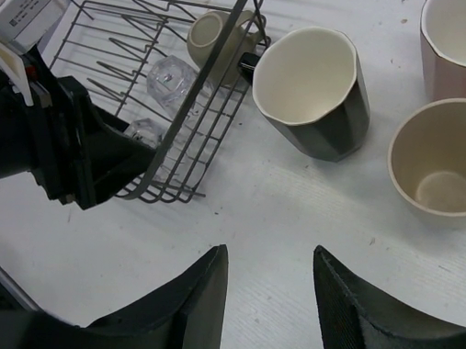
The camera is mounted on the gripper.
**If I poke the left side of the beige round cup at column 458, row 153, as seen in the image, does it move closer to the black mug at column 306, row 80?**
no

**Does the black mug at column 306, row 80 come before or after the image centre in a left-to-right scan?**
after

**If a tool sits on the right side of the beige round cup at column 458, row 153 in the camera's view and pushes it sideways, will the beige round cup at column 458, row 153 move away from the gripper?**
no

